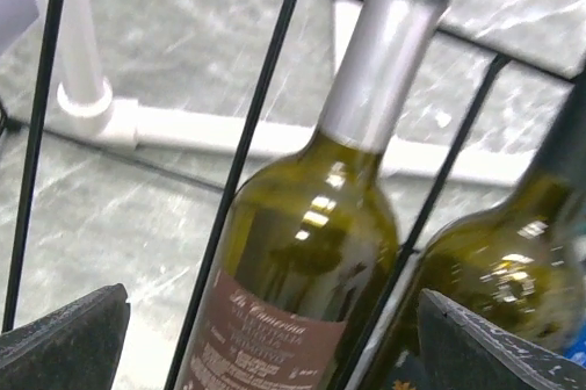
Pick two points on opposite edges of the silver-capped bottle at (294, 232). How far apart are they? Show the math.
Actual size ≈ 6.8 cm
Edges: (230, 212), (394, 264)
Size in pixels = sqrt((394 - 230)^2 + (264 - 212)^2) = 172 px
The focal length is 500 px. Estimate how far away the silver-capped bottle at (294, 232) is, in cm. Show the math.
Distance = focal length * actual size / size in pixels = 500 * 6.8 / 172 = 19.8 cm
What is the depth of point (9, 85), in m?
0.363
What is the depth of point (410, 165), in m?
0.400
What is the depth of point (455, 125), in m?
0.445
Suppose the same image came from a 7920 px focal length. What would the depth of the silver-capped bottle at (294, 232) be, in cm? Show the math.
Distance = focal length * actual size / size in pixels = 7920 * 6.8 / 172 = 313.1 cm
